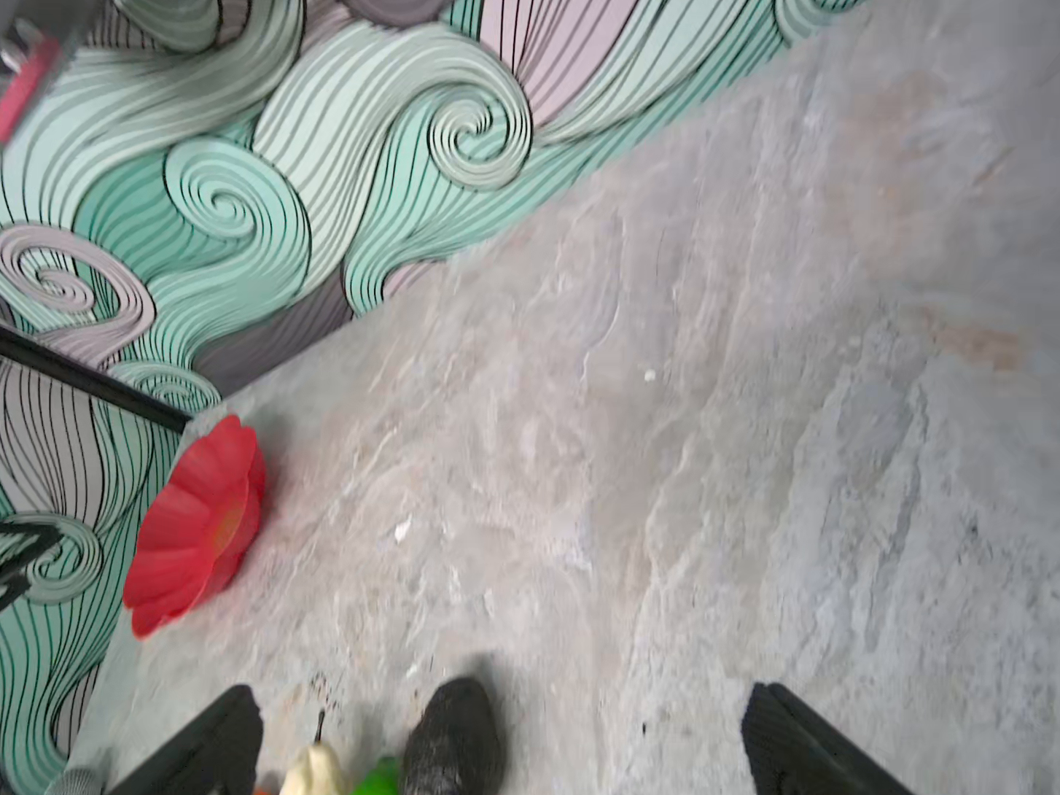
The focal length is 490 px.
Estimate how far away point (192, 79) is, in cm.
46.4
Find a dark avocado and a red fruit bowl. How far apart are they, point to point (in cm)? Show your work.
Dark avocado: at (454, 758), depth ≈ 27.4 cm
Red fruit bowl: at (201, 521), depth ≈ 67.0 cm
Gap across the image ≈ 38.8 cm
Depth gap = 67.0 - 27.4 = 39.6 cm
Distance = sqrt(gap across the image^2 + depth gap^2) = sqrt(38.8^2 + 39.6^2) = 55.4 cm
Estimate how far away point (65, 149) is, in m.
0.514
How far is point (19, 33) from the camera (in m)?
0.303
